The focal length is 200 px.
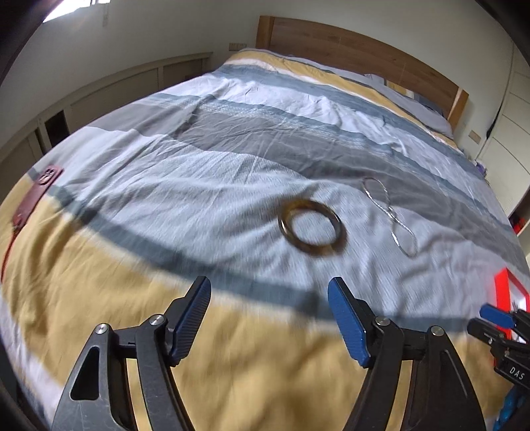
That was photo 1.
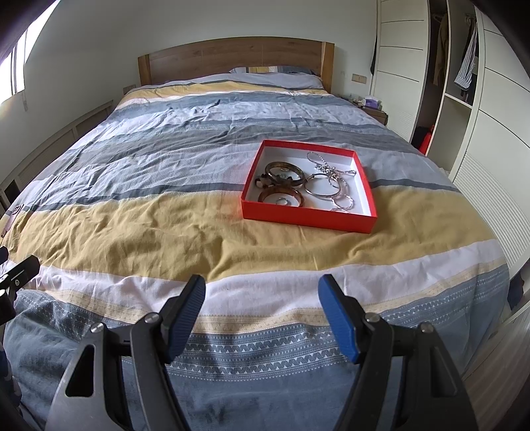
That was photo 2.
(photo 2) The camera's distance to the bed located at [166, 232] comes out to 0.28 meters.
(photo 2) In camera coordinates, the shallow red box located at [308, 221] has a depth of 0.29 meters.
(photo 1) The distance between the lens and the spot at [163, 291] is 0.16 meters.
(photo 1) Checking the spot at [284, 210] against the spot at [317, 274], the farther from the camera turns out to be the spot at [284, 210].
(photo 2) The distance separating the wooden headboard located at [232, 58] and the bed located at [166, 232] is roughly 1.85 meters.
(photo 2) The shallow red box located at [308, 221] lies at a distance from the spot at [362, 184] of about 0.15 meters.
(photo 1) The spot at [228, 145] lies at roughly 0.31 meters from the camera.
